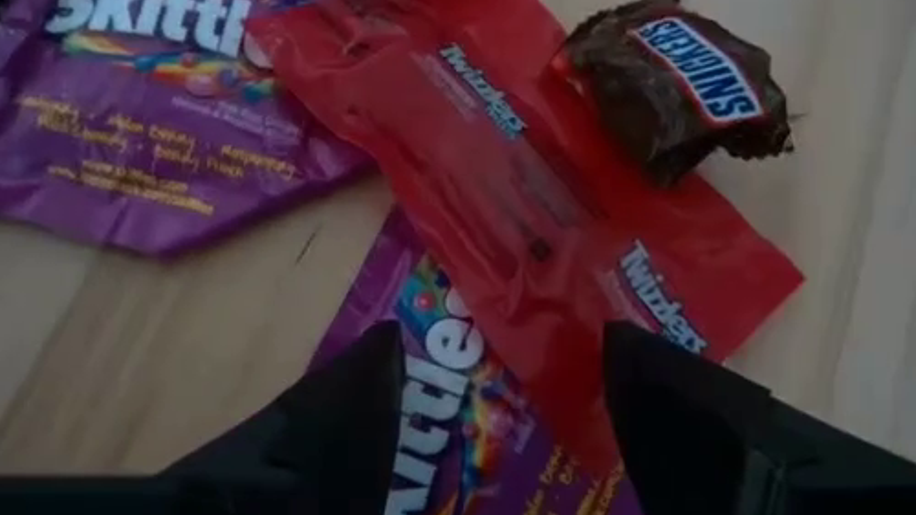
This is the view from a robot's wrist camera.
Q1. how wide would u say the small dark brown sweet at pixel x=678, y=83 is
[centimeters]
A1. 3.1

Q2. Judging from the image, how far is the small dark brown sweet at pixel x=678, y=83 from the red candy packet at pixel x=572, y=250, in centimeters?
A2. 3.9

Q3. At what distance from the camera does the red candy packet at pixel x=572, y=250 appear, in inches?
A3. 4.6

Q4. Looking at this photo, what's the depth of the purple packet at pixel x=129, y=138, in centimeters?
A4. 11.4

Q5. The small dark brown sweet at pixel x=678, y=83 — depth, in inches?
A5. 4.6

